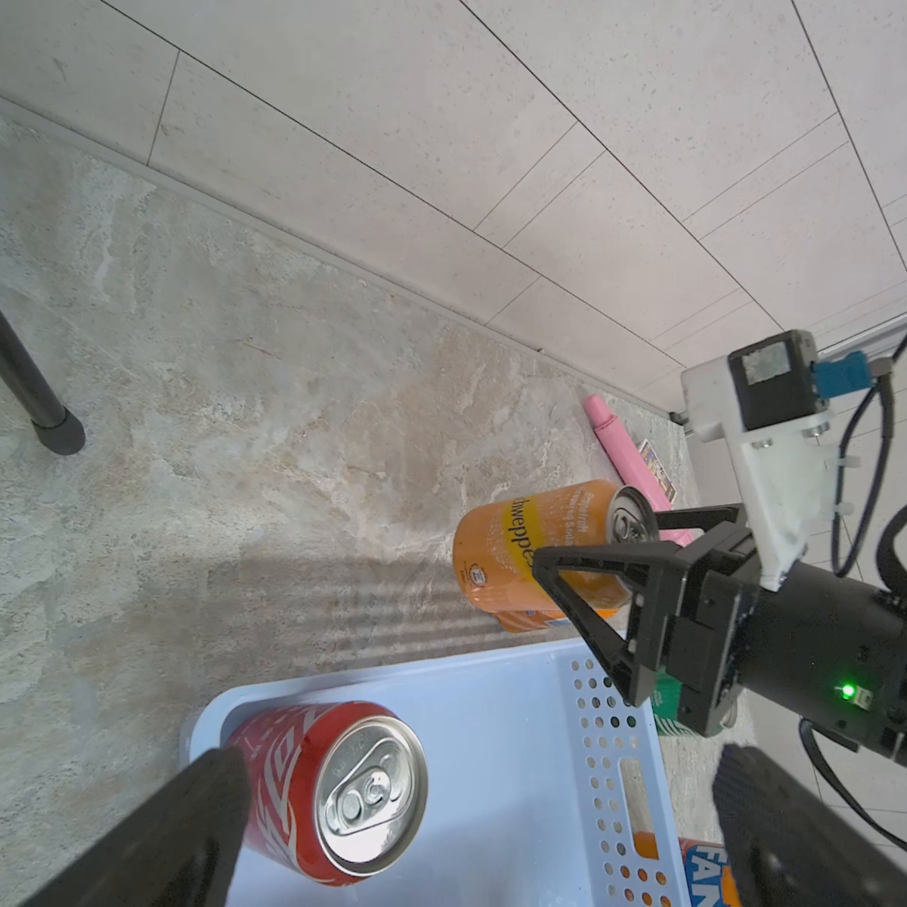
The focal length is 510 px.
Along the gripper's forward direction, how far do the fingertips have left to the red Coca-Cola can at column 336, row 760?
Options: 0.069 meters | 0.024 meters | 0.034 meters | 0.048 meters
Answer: 0.069 meters
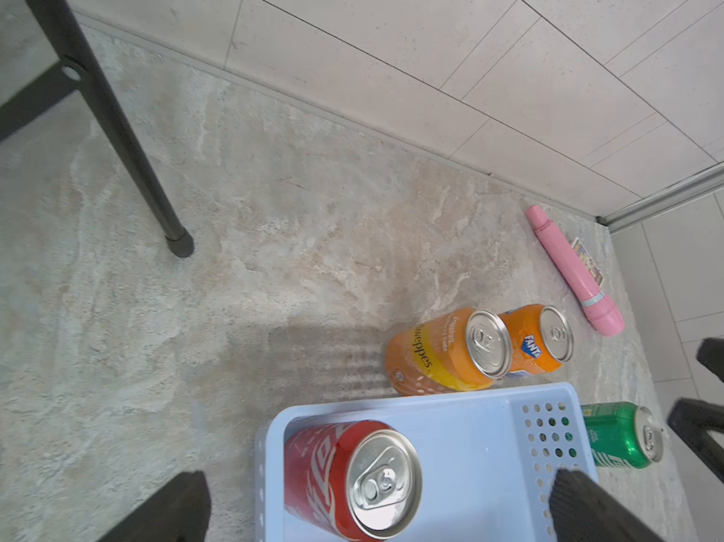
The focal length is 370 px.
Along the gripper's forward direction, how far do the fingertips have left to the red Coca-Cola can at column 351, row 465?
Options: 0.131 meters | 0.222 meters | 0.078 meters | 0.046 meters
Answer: 0.078 meters
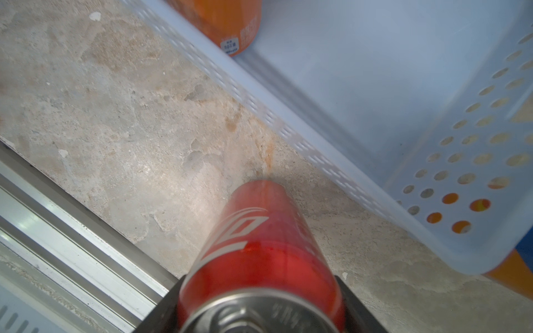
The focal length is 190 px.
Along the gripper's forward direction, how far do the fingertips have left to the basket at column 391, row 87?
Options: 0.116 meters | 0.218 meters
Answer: 0.116 meters
